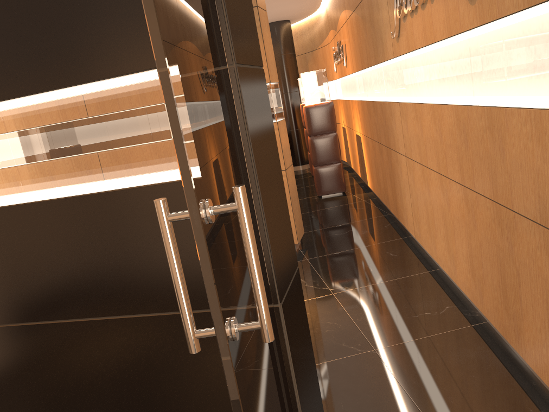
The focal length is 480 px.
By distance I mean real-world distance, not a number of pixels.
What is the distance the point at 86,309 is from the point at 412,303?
2503mm

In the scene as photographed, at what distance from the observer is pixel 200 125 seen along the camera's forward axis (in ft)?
3.20

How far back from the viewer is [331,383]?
112 inches

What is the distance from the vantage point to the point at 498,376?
264 centimetres

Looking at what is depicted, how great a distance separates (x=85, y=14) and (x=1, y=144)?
629 mm

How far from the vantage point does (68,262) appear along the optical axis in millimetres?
1953

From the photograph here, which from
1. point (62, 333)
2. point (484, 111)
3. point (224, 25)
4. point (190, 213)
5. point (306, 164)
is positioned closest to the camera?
point (190, 213)

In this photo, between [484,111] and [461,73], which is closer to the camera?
[484,111]

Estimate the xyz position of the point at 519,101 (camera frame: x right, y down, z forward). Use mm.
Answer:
(1097, -468, 2148)

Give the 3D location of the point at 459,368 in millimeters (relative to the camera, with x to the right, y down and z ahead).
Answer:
(1066, 936, 2775)

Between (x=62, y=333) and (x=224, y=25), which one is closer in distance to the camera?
(x=224, y=25)

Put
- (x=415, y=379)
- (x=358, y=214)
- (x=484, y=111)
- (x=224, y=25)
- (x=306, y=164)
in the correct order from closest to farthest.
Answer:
1. (x=224, y=25)
2. (x=484, y=111)
3. (x=415, y=379)
4. (x=358, y=214)
5. (x=306, y=164)

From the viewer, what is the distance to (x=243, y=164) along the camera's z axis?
1.59m

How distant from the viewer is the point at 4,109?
1.85 m

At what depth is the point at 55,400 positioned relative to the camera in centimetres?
215

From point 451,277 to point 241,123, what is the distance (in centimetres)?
266

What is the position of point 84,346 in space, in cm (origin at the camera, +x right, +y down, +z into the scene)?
(-80, 60, 204)

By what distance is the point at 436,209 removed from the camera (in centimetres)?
381

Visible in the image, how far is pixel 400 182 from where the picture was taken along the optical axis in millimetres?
5057

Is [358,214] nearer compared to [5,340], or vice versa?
[5,340]

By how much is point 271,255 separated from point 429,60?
2.28 m

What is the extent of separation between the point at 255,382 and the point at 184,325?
0.27 m

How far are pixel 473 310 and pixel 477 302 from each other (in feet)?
0.81
